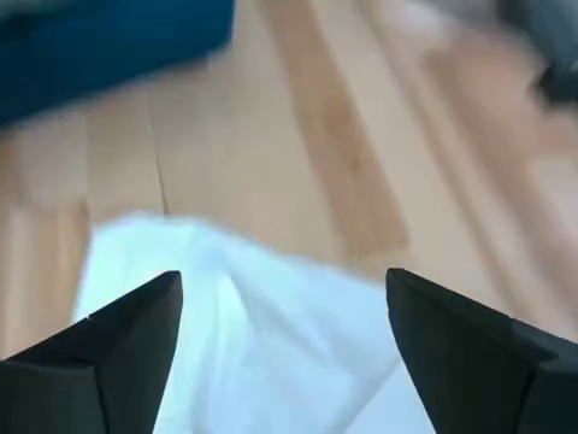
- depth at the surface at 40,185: 231 mm
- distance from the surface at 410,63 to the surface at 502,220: 133 mm
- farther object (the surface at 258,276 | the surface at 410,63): the surface at 410,63
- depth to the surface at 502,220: 243 mm
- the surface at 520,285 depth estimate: 224 mm
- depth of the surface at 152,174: 240 mm
